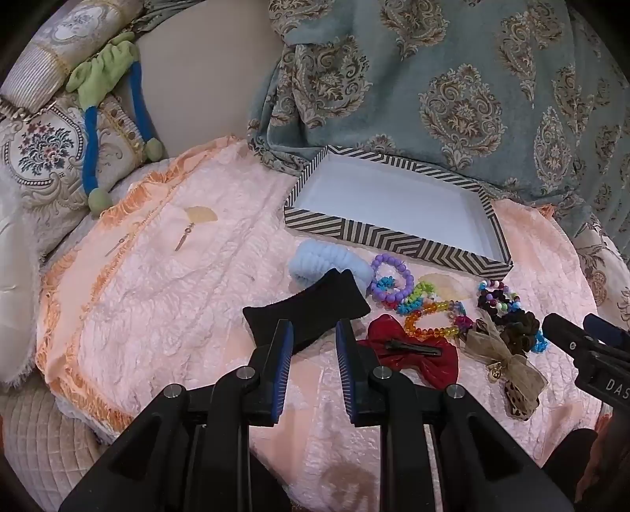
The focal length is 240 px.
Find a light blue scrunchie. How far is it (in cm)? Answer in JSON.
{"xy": [315, 256], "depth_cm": 23.9}
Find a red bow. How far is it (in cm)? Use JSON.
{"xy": [440, 370], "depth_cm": 18.1}
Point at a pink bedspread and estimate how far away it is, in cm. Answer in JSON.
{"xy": [143, 317], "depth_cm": 21.1}
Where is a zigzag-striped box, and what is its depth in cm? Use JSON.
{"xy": [436, 216], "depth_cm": 36.1}
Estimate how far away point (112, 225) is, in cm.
33.5
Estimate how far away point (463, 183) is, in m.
0.403
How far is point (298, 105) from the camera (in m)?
0.409
